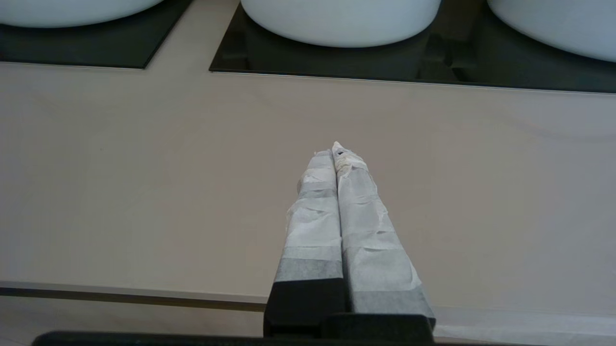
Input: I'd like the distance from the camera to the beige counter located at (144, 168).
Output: 11.4 in from the camera.
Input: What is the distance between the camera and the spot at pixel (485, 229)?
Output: About 10.0 in.
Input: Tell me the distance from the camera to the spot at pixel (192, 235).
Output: Maybe 9.8 in.
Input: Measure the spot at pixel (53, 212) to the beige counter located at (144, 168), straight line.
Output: Looks like 3.1 in.
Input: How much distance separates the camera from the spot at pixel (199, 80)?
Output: Estimated at 14.5 in.
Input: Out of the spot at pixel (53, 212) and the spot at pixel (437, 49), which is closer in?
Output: Looks like the spot at pixel (53, 212).
